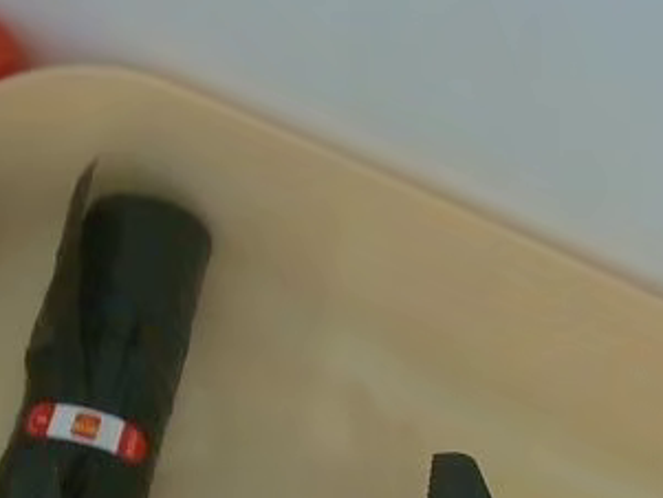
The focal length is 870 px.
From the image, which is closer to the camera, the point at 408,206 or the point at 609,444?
the point at 408,206

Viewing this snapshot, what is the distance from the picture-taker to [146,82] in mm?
273

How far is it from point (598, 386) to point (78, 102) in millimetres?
190

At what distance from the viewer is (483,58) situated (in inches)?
9.80

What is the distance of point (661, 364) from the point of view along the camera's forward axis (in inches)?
10.64

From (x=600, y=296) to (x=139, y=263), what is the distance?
0.138 meters

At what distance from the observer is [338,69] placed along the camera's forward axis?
272 millimetres

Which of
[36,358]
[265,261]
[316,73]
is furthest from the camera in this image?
[265,261]

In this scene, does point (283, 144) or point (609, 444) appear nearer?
point (283, 144)

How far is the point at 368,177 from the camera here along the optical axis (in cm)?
26.7

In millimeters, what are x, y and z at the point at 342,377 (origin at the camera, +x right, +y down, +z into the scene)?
(3, 45, 304)

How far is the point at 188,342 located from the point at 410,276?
2.99 inches

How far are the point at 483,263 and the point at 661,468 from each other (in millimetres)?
93

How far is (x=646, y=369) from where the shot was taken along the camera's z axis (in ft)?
0.898

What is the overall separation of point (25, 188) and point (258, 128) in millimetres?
85

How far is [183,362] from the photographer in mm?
280

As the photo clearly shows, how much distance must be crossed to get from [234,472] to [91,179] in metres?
0.111

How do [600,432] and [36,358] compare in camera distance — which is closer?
[36,358]

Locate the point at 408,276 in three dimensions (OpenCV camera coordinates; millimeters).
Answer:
(24, 9, 286)

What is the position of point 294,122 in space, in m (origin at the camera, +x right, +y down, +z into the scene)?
(-0.013, -0.041, 0.290)

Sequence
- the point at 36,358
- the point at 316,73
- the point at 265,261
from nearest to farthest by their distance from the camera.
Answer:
the point at 36,358 → the point at 316,73 → the point at 265,261

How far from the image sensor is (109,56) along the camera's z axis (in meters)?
0.302

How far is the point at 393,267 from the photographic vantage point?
286 millimetres
